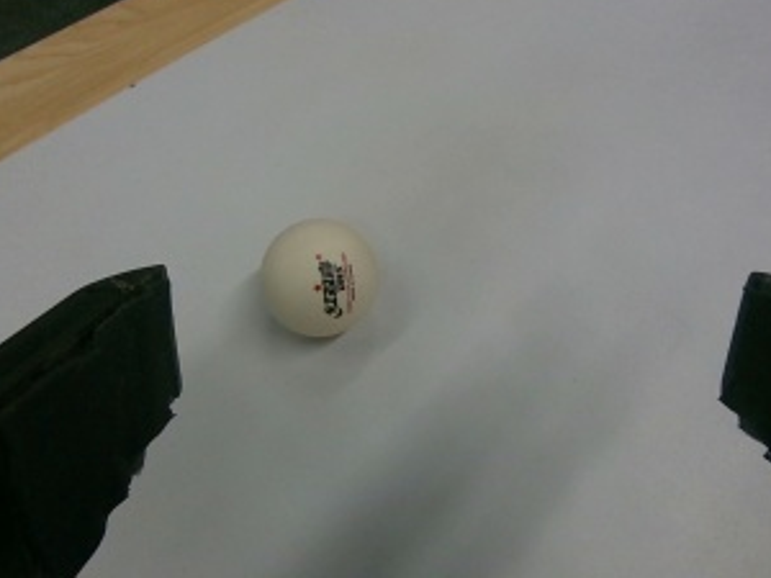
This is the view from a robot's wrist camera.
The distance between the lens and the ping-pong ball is 0.175 m.
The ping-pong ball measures 0.038 m across.
